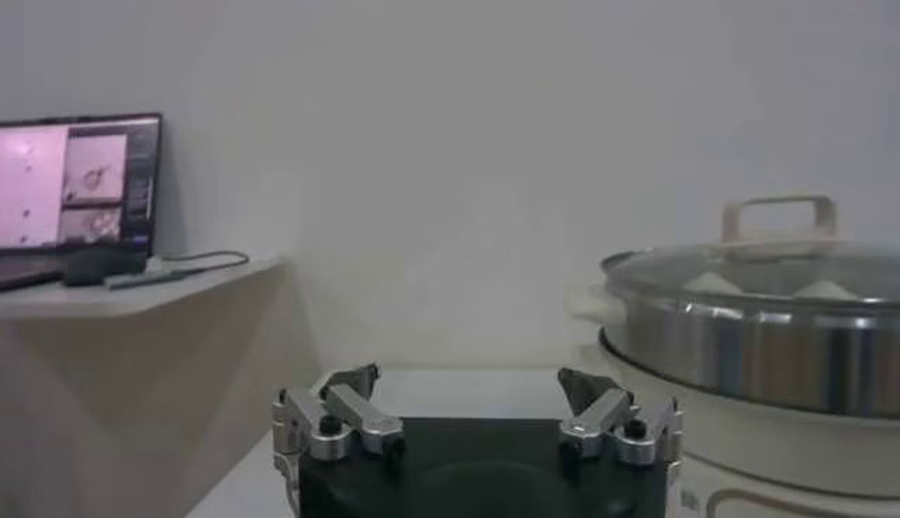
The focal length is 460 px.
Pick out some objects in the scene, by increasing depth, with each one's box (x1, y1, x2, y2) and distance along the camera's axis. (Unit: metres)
black computer mouse: [62, 246, 146, 287], 0.568 m
black laptop: [0, 114, 162, 291], 0.813 m

